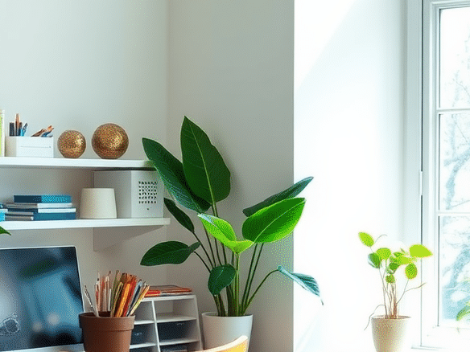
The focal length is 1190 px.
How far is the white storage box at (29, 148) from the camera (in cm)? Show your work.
Endpoints: (5, 146), (53, 146)
Actual size ≈ 15.1 cm
Size in pixels = 53 - 5 = 48 px
Depth = focal length * actual size / size in pixels = 1190 * 15.1 / 48 = 374.4 cm
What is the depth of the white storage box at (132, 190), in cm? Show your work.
Endpoints: (93, 185), (163, 185)
Actual size ≈ 23.6 cm
Size in pixels = 163 - 93 = 70 px
Depth = focal length * actual size / size in pixels = 1190 * 23.6 / 70 = 401.2 cm
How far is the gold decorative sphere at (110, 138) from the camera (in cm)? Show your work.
Endpoints: (91, 142), (129, 142)
Actual size ≈ 12.7 cm
Size in pixels = 129 - 91 = 38 px
Depth = focal length * actual size / size in pixels = 1190 * 12.7 / 38 = 397.7 cm
